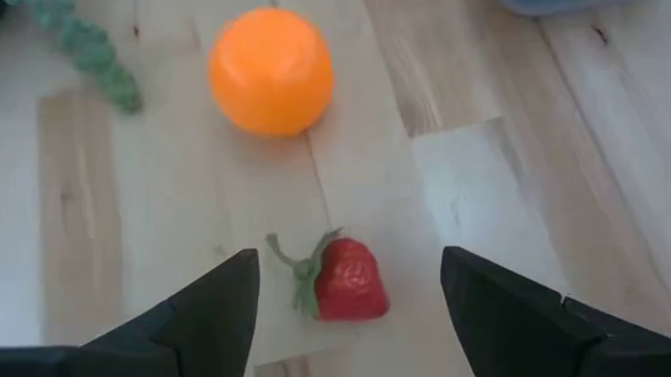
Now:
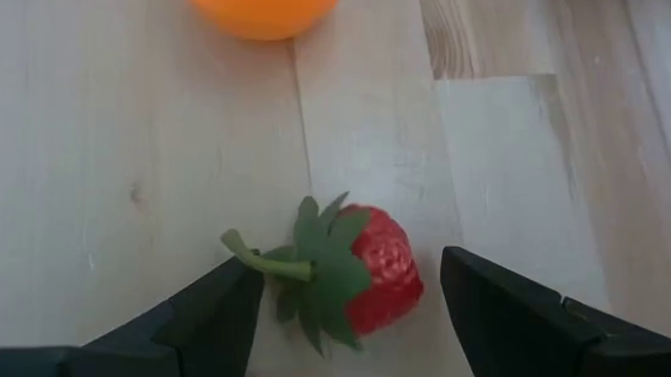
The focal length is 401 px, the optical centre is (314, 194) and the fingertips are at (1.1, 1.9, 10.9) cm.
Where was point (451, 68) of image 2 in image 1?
[421, 128]
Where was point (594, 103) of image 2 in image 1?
[536, 134]
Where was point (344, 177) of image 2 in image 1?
[354, 217]
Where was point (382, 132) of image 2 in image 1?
[376, 181]
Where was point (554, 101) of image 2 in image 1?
[503, 138]
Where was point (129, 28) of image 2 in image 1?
[202, 143]
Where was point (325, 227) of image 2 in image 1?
[322, 249]
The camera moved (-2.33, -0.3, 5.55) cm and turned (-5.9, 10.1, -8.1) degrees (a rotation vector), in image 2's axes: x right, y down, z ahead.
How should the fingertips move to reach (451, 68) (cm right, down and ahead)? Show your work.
Match in image 1: (421, 128)
Lens distortion: small
With the camera's turn undone = (421, 128) rotated by (5.9, -10.1, 8.1) degrees = (360, 98)
Parallax in x = 360 - 451 = -91 px
Pixels from centre = 360 - 314 = 46 px
Depth = (focal length * move right - pixels from centre * move ahead) / parallax = (401 * (-2.33) - 46 * 5.55) / (-91) = (-934.33 - 255.3) / (-91) = -1189.63 / (-91) = 13.1 cm
Right of the camera = (x - centre x) * depth / focal length = (451 - 314) * 13.1 / 401 = 4.5 cm
Down from the camera = (y - centre y) * depth / focal length = (68 - 194) * 13.1 / 401 = -4.1 cm
From the fingertips = (right, down, depth) - fingertips = (4.5, -4.1, 13.1) - (1.1, 1.9, 10.9) = (3.4, -6.0, 2.2) cm
Would the fingertips close on that exact spot? no
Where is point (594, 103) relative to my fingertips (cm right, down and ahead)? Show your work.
Match in image 1: (536, 134)
Lens distortion: small
With the camera's turn undone = (536, 134) rotated by (5.9, -10.1, 8.1) degrees = (462, 123)
Parallax in x = 462 - 594 = -132 px
Pixels from centre = 462 - 314 = 148 px
Depth = (focal length * move right - pixels from centre * move ahead) / parallax = (401 * (-2.33) - 148 * 5.55) / (-132) = (-934.33 - 821.4) / (-132) = -1755.73 / (-132) = 13.3 cm
Right of the camera = (x - centre x) * depth / focal length = (594 - 314) * 13.3 / 401 = 9.3 cm
Down from the camera = (y - centre y) * depth / focal length = (103 - 194) * 13.3 / 401 = -3.0 cm
From the fingertips = (right, down, depth) - fingertips = (9.3, -3.0, 13.3) - (1.1, 1.9, 10.9) = (8.2, -4.9, 2.4) cm
Would the fingertips close on that exact spot? no
